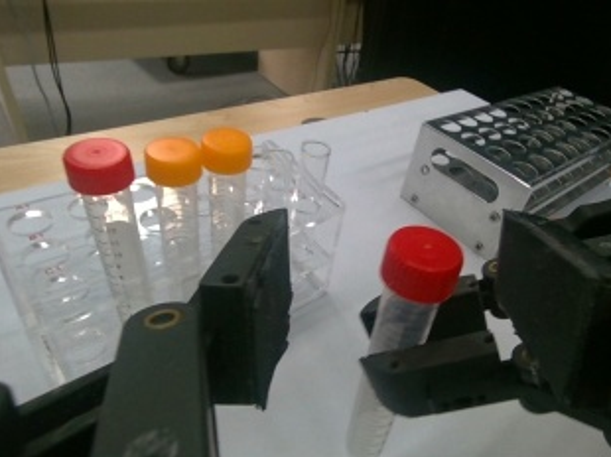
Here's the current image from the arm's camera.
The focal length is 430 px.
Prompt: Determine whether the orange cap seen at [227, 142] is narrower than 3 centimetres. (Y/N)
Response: Y.

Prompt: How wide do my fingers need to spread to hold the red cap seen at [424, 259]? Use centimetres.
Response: Roughly 2.0 centimetres.

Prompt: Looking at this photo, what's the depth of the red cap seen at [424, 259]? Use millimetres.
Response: Roughly 112 millimetres.

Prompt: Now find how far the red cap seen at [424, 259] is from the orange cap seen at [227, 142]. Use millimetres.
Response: Roughly 104 millimetres.

